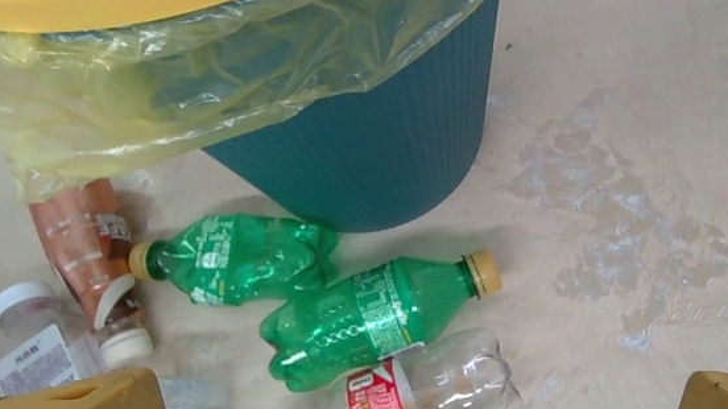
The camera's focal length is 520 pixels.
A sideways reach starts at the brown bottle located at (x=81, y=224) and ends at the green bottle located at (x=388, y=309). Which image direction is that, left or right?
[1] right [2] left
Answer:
1
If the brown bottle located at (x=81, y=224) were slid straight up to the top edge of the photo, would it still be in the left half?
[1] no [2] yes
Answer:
2
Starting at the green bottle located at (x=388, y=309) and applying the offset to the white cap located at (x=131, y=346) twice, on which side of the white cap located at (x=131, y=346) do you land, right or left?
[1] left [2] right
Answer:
1
